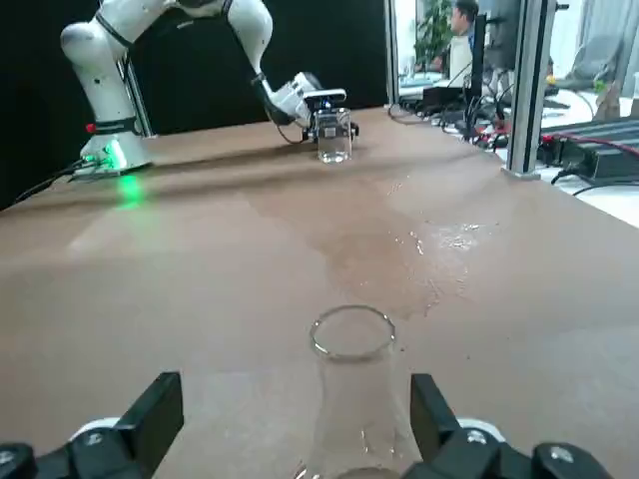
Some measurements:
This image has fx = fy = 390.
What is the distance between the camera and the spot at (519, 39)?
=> 25.8 inches.
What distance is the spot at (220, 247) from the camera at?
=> Its depth is about 23.5 inches.
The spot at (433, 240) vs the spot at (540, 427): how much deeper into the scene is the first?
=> It's 10.8 inches deeper.
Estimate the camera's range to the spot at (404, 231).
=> It's roughly 22.6 inches from the lens.
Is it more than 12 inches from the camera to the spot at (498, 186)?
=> yes
